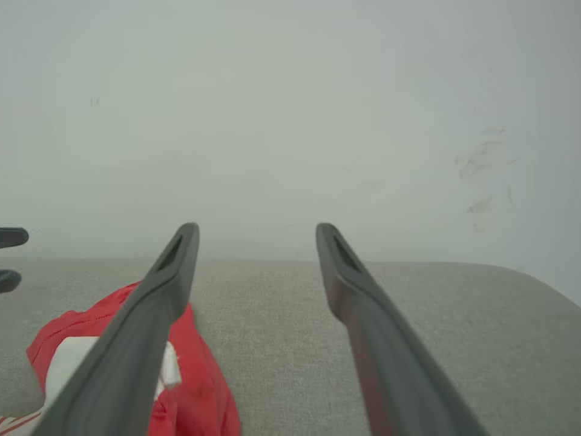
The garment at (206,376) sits 207 millimetres from the camera.
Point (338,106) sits 545 millimetres from the camera.
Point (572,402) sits 246 millimetres from the camera.
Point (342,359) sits 275 millimetres from the camera.
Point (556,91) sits 535 millimetres from the camera.
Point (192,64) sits 516 millimetres from the camera.
